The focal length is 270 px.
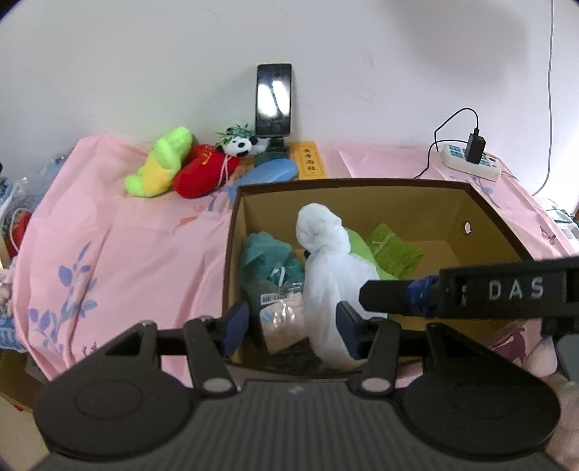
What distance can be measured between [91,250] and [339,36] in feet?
2.081

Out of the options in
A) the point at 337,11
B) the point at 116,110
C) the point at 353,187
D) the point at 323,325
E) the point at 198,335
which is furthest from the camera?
the point at 116,110

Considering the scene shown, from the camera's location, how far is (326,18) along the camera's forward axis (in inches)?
16.16

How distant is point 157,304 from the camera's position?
317 mm

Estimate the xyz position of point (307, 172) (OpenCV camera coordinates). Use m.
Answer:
(0.019, -0.136, 0.520)

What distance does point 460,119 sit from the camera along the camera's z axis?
1.901 feet

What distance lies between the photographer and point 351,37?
0.443m

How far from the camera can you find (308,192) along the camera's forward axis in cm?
31.6

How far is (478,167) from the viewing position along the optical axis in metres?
0.546

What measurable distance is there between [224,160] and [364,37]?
15.85 inches

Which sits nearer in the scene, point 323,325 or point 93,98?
point 323,325

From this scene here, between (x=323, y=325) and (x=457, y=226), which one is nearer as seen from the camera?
(x=323, y=325)

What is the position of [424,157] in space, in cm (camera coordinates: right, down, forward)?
(32.0, -21.2, 60.9)

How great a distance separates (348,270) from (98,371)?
199 millimetres

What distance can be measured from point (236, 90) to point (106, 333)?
527 millimetres

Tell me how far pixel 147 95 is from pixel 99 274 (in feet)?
1.368

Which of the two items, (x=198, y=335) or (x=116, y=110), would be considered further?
(x=116, y=110)

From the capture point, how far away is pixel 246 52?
45.3 centimetres

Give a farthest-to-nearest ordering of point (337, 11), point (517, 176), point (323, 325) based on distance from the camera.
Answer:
point (517, 176) → point (337, 11) → point (323, 325)

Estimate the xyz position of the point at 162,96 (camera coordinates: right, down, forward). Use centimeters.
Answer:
(-31.1, -33.2, 49.5)

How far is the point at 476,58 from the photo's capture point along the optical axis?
0.452 meters

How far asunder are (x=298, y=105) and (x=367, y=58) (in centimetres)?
19.4

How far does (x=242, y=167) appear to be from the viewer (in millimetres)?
535
